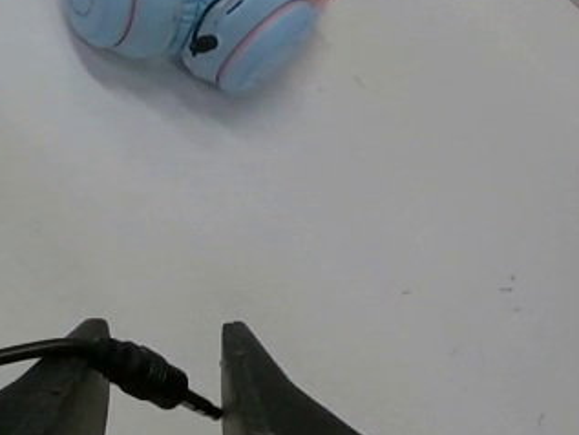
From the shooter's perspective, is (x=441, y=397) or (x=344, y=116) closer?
(x=441, y=397)

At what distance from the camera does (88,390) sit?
0.371 feet

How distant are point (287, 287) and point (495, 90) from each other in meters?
0.254

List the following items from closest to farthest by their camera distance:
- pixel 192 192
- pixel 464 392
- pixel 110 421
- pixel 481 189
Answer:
pixel 110 421, pixel 192 192, pixel 464 392, pixel 481 189

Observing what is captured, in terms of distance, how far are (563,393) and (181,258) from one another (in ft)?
0.874

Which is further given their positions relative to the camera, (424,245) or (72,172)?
(424,245)

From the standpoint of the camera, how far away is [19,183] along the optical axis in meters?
0.365

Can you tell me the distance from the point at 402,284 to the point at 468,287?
0.167 feet

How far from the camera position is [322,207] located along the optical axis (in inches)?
17.74

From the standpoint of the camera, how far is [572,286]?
0.523m

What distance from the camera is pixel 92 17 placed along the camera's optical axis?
14.88 inches

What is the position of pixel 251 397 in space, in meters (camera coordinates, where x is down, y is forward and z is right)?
(0.025, 0.098, -0.005)

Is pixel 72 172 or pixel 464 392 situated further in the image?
pixel 464 392

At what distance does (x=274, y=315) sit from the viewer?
40.6 cm

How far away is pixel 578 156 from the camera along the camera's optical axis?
58.0 cm

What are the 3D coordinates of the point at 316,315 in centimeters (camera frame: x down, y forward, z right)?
(5.7, 41.9, 1.5)

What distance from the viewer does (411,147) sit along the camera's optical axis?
50.4 cm

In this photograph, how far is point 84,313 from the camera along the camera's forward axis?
13.99 inches

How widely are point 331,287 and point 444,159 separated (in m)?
0.142

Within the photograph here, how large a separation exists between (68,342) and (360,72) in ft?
1.372

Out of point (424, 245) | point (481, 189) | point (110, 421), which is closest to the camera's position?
point (110, 421)

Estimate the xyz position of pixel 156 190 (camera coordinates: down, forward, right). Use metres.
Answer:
(-0.015, 0.401, -0.076)

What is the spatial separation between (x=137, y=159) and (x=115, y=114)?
31 millimetres
